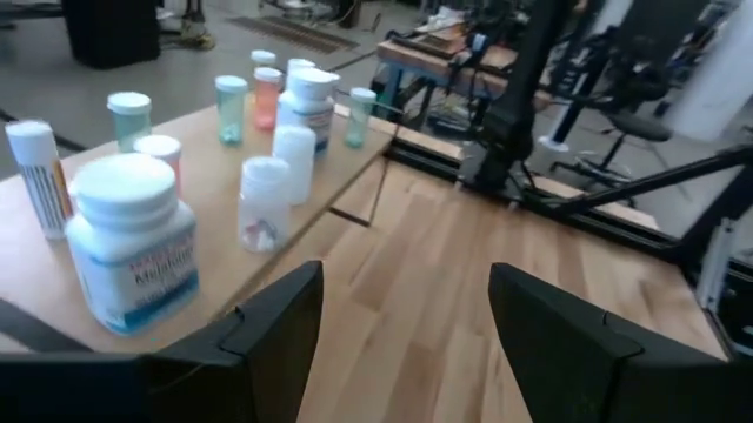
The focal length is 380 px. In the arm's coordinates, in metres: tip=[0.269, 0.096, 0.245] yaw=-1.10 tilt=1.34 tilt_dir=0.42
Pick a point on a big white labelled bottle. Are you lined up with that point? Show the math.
Big white labelled bottle: at (130, 240)
Spot straight below the gripper: below the image
Gap right in the image ≈ -0.111 m
Gap up in the image ≈ 0.052 m
Image right, in the arm's axes = (cos(yaw), sin(yaw)) = (cos(-1.10), sin(-1.10)) = (0.454, -0.891)
Image up, in the arm's axes = (-sin(yaw), cos(yaw)) = (0.891, 0.454)
Move = gap right × image right + gap up × image up = -0.111 × (0.454, -0.891) + 0.052 × (0.891, 0.454) = (-0.004, 0.123) m
Goal = tip + move = (0.269, 0.096) + (-0.004, 0.123) = (0.265, 0.219) m
Distance to move = √((-0.004)² + 0.123²) = 0.123 m
Lined up (within 0.02 m)? 0.123 ≥ 0.02, so no
